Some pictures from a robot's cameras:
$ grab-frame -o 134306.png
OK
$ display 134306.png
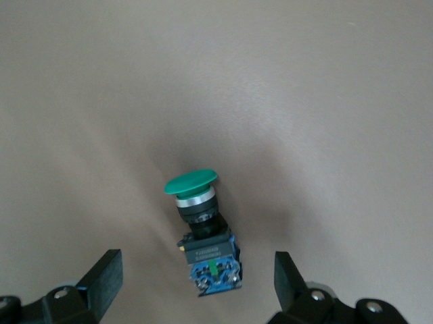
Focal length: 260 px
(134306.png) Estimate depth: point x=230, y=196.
Around 20.1 centimeters.
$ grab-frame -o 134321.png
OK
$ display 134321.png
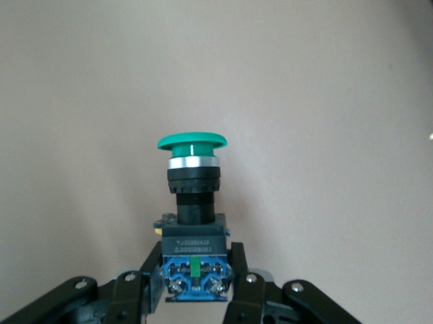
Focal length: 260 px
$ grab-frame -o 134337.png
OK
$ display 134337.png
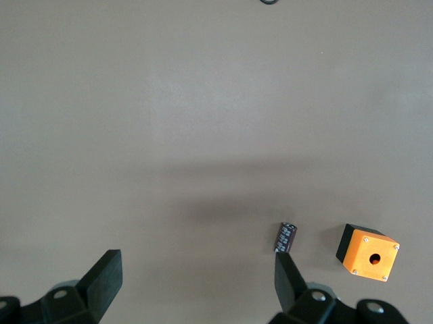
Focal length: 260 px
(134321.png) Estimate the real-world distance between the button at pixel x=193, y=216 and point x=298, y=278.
Around 17.0 centimeters.
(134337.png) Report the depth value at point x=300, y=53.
Around 48.4 centimeters.
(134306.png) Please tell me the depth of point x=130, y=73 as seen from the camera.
Around 20.1 centimeters.
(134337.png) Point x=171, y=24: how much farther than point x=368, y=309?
Around 38.0 centimeters.
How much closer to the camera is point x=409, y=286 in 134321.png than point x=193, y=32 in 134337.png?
23.2 centimeters.
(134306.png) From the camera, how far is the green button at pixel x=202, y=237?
Around 18.2 centimeters.
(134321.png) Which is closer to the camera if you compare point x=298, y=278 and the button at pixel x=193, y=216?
The button at pixel x=193, y=216.
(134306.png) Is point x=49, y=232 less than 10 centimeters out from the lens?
No.
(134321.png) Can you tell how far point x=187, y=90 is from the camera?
Around 25.5 centimeters.
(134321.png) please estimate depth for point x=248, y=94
Around 25.4 centimeters.
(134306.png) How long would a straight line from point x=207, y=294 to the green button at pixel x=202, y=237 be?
Around 3.9 centimeters.
